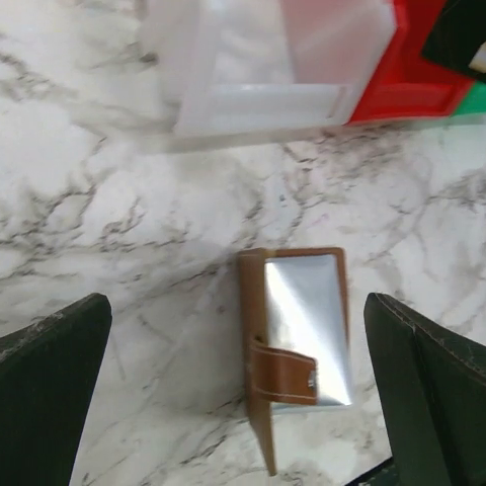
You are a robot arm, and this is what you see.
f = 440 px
Question: Which way should the gripper move sideways to back away from the dark card at pixel column 481, row 45, left or right, from the camera's view?
Answer: left

Question: Annotating this image, I draw a line starting at the gripper and ending at the dark card at pixel column 481, row 45. Does it head right or left?
Answer: right

